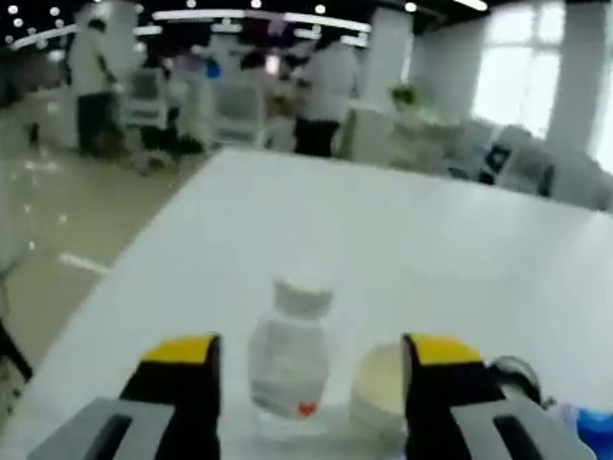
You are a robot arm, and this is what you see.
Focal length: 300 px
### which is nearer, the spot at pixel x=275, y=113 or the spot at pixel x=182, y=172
The spot at pixel x=275, y=113.

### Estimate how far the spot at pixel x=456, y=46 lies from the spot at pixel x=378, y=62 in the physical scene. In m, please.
1.47 m.

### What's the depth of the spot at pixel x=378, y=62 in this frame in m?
4.81 m.

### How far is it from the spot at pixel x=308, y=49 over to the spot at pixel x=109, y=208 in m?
2.08 m.

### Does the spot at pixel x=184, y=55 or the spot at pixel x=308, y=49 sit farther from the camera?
The spot at pixel x=184, y=55.

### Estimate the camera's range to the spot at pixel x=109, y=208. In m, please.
2.04 m.

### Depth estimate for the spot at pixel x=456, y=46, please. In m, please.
4.06 m.

